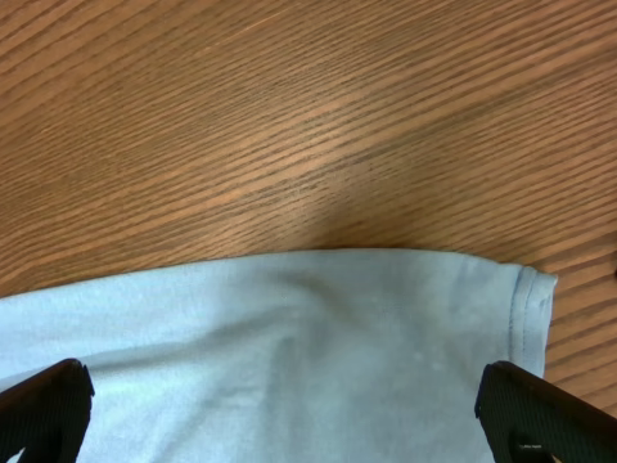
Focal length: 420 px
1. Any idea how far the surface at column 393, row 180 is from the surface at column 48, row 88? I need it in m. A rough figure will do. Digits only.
0.20
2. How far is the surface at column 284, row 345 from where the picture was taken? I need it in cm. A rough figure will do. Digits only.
23
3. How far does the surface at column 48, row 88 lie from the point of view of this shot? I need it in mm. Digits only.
230
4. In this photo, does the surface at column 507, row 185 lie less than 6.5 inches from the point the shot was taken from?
No.
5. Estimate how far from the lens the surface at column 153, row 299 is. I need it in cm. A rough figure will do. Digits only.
23
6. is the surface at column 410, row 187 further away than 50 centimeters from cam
No.
